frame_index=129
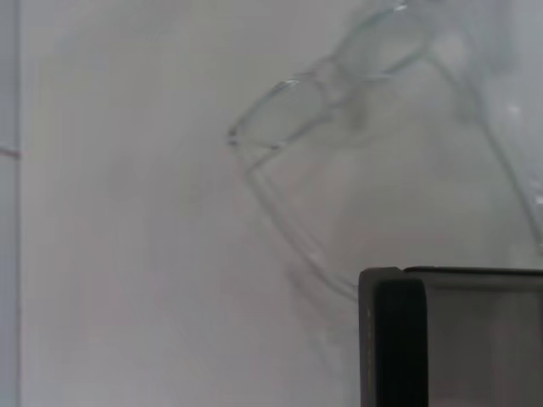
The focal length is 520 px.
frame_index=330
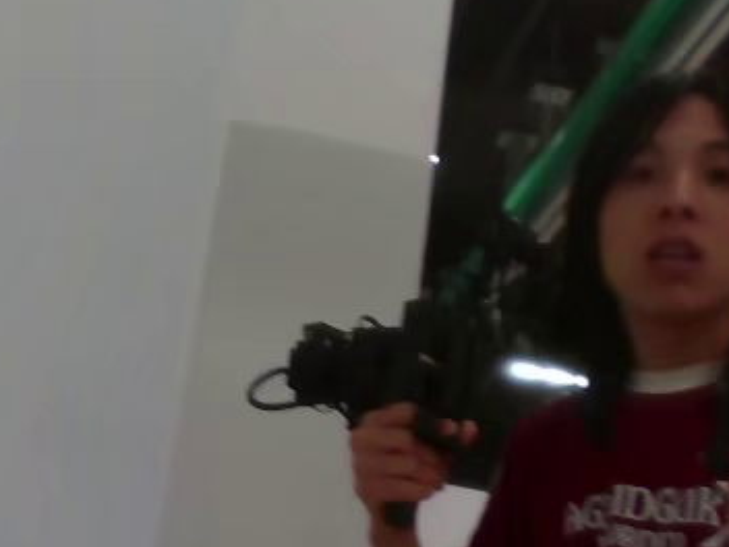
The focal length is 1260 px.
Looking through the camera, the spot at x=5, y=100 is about 907 millimeters away.
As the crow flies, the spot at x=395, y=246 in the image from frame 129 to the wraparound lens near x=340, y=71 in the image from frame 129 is 126 millimeters.
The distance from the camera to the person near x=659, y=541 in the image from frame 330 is 1146 millimeters.
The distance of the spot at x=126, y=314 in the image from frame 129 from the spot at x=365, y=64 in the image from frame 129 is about 251 millimeters.
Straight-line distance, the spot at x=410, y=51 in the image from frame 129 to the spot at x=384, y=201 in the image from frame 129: 99 millimeters.
